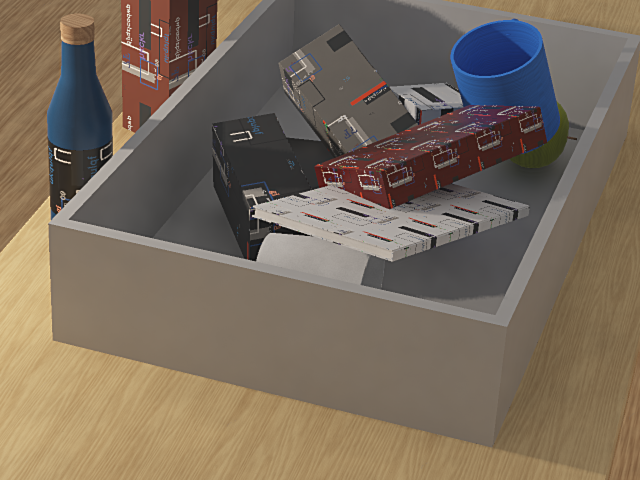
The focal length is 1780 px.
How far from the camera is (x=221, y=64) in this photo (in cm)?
180.7

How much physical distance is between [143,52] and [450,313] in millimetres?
577

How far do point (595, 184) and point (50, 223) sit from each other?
570 mm

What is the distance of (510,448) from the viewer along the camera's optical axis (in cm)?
146.8

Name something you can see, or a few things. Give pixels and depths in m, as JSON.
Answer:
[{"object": "box", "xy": [254, 176], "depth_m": 1.658}, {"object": "mug", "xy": [501, 57], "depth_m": 1.811}]

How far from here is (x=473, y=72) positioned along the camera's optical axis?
1.809 m

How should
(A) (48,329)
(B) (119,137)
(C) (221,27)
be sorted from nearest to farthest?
(A) (48,329) → (B) (119,137) → (C) (221,27)

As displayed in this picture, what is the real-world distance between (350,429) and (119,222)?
31.0cm

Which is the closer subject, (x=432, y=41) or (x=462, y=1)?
(x=432, y=41)

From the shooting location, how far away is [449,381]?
1450 mm

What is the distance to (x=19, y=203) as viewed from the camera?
353.0cm

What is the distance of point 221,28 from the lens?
2.149 metres

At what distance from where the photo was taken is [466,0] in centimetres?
225.6

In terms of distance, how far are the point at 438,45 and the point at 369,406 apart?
60.1 centimetres

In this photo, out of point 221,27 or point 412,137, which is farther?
point 221,27

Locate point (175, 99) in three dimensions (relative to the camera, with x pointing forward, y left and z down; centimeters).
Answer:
(171.7, 13.9, -13.5)

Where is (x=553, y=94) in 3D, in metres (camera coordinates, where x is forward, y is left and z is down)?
(1.778, -0.233, -0.145)

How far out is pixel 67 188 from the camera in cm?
165.3
